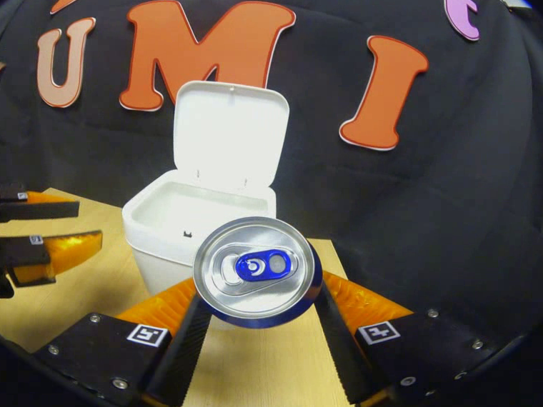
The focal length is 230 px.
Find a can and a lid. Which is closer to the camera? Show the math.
Can: pixel (256, 269), depth ≈ 10.2 cm
Lid: pixel (231, 116), depth ≈ 36.8 cm
Depths: 10.2 < 36.8
Closer to the camera: can
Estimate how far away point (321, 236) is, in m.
0.670
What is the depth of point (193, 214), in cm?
46.4
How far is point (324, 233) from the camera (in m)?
0.663
